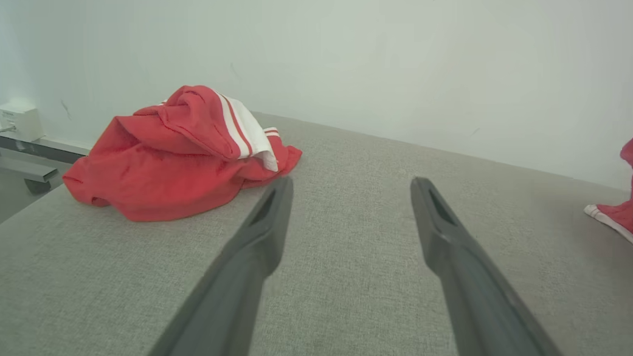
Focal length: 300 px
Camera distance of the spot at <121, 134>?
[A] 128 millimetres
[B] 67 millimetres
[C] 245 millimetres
C

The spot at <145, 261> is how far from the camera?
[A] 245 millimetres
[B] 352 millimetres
A

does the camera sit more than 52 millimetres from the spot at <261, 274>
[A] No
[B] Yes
B

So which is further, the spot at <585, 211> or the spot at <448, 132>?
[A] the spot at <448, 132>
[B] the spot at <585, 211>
A

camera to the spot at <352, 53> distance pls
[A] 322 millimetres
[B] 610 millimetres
B

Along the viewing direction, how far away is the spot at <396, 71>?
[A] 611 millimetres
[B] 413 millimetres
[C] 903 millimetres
A

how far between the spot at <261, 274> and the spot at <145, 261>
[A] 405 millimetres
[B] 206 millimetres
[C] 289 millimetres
B

